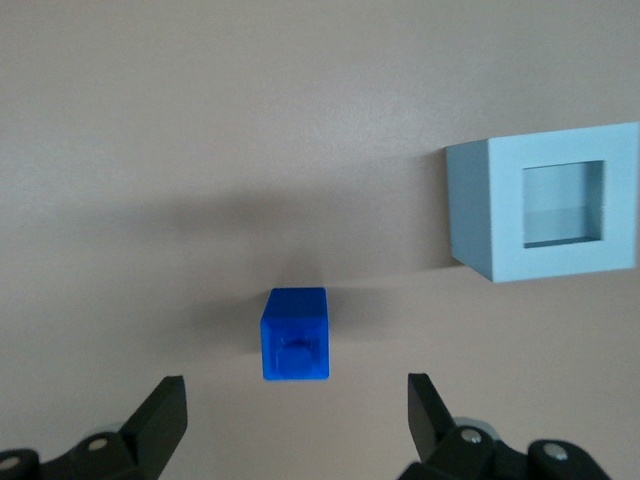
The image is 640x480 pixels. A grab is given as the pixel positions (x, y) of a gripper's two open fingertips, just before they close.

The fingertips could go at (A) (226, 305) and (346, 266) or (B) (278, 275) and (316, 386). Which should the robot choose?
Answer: B

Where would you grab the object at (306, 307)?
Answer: [[251, 334], [343, 330]]

